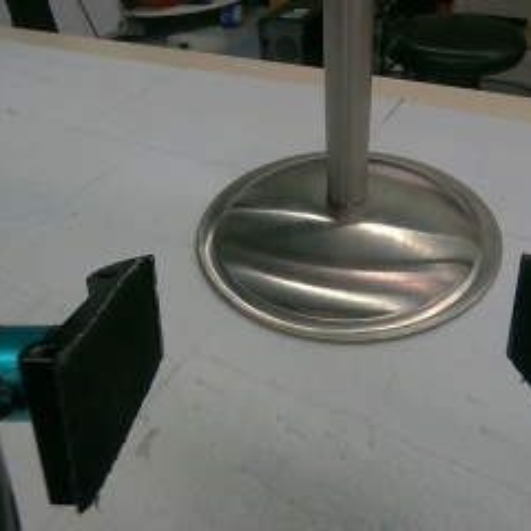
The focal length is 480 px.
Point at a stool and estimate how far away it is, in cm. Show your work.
Location: (450, 49)
Edges: (388, 50), (525, 50)
Size in the image = 525 - 388 = 137 px
Real size ≈ 28.9 cm
Distance = focal length · real size / size in the image = 480 · 28.9 / 137 = 101.3 cm
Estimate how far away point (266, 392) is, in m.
0.173
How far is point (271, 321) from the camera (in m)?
0.196
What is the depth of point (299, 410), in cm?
16.7
